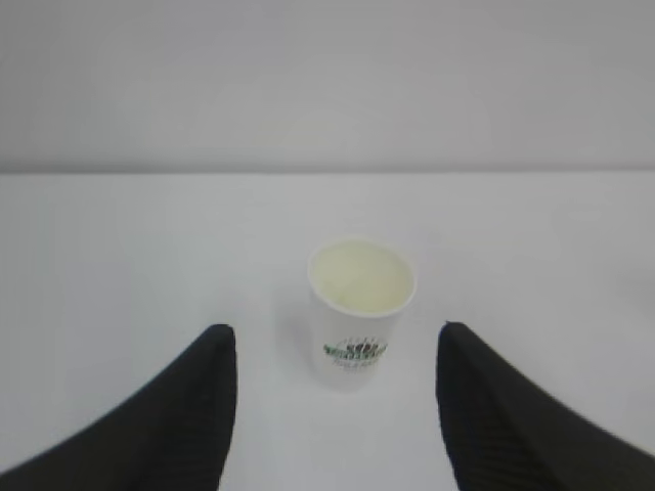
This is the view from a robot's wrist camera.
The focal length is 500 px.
Input: Taking depth into account, what's the distance between the spot at (39, 87) and the spot at (484, 335)? Tell me briefly.
Output: About 57.4 centimetres.
Input: Okay, the spot at (484, 335) versus the spot at (491, 64): which one's closer to the camera? Tell me briefly.
Output: Closer: the spot at (484, 335)
Input: Kindly provide the distance between the spot at (491, 64) and the spot at (92, 69). Tell me briefly.
Output: ~48.7 centimetres
Input: Estimate depth: the spot at (92, 69). Tell me briefly.
Output: Looks like 58.7 centimetres.
Input: Distance from camera to the spot at (39, 87): does it exceed 97 centimetres?
Output: Nope
